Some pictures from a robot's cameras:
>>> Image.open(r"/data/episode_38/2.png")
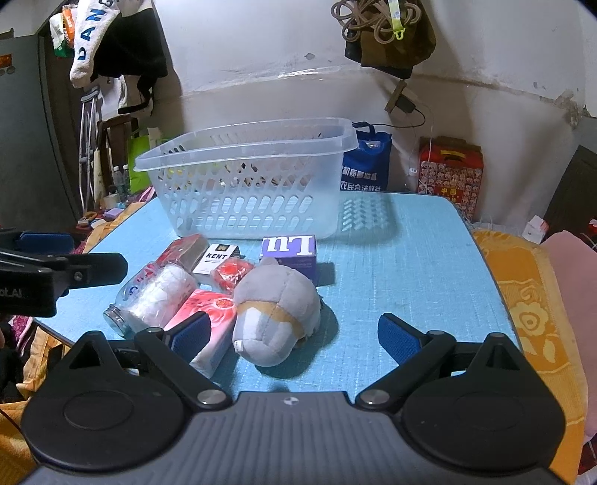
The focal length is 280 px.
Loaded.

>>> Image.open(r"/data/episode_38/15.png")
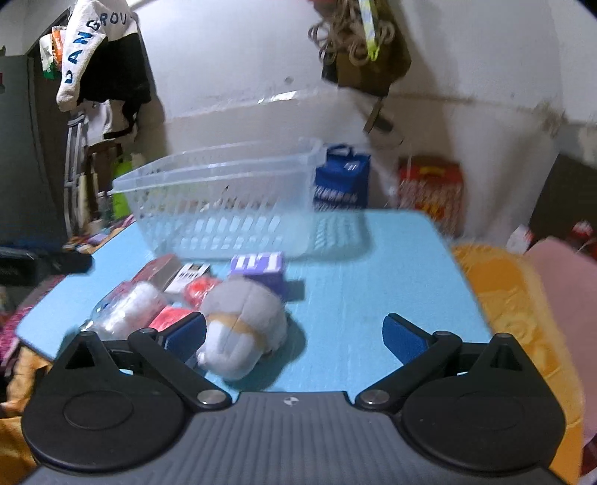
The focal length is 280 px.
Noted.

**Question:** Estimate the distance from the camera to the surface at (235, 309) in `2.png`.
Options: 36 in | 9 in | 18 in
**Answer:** 9 in

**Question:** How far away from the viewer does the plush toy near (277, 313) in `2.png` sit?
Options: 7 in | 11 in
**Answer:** 7 in

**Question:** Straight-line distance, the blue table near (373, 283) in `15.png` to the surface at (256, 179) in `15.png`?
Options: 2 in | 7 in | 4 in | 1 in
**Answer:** 7 in

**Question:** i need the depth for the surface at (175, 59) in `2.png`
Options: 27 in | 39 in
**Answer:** 39 in

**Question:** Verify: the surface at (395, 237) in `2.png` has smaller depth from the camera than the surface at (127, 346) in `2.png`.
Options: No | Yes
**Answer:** No

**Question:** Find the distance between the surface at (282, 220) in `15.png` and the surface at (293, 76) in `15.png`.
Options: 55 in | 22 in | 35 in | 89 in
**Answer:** 35 in

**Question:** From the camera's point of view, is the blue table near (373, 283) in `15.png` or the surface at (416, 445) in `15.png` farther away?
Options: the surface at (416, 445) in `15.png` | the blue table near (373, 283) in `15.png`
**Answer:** the blue table near (373, 283) in `15.png`

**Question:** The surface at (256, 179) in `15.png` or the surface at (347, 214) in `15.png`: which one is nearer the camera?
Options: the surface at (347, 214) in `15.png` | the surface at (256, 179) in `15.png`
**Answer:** the surface at (256, 179) in `15.png`

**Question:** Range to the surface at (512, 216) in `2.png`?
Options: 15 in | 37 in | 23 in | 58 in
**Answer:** 37 in

